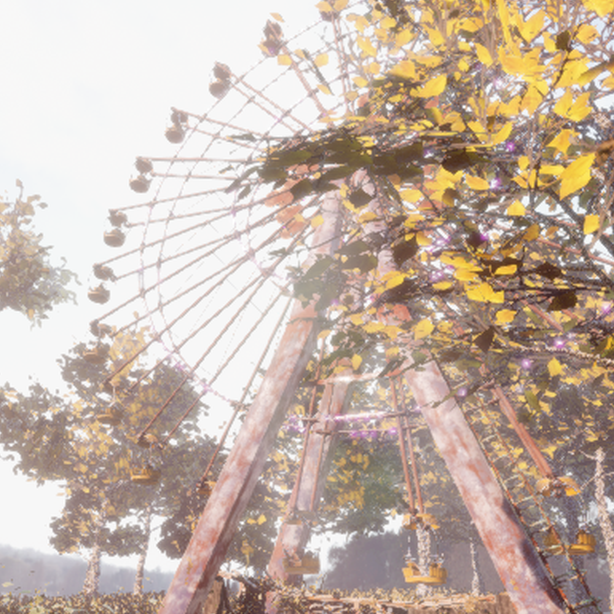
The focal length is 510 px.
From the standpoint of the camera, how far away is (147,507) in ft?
206

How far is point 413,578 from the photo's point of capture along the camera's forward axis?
20093 millimetres

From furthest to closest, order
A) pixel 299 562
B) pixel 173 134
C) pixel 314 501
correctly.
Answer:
pixel 173 134
pixel 314 501
pixel 299 562

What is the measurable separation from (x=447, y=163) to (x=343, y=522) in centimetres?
3540

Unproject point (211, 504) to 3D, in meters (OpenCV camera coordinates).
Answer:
(-4.19, 8.55, 21.03)

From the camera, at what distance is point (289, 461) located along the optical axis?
33.8 metres

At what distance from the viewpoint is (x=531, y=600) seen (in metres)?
15.2

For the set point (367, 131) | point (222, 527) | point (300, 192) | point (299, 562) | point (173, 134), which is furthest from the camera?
point (173, 134)

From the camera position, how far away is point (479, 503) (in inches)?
681

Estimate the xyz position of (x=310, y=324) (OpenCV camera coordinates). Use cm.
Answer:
(1, 95, 2485)

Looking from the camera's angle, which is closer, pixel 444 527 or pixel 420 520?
pixel 420 520

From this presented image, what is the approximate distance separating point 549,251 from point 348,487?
34919 mm

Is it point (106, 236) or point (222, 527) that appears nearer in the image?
point (222, 527)

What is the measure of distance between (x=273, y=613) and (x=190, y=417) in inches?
1569

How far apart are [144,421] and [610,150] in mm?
60544

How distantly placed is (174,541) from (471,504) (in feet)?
146

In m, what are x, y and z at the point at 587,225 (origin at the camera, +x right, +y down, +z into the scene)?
(4.05, -1.14, 8.02)

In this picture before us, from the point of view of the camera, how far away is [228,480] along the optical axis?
21.3 metres

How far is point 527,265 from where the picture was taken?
5666 centimetres

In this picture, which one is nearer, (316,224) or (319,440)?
(316,224)

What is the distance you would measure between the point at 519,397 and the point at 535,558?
36.5 meters

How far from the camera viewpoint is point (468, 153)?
7.86 metres

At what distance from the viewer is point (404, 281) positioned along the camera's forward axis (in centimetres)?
988
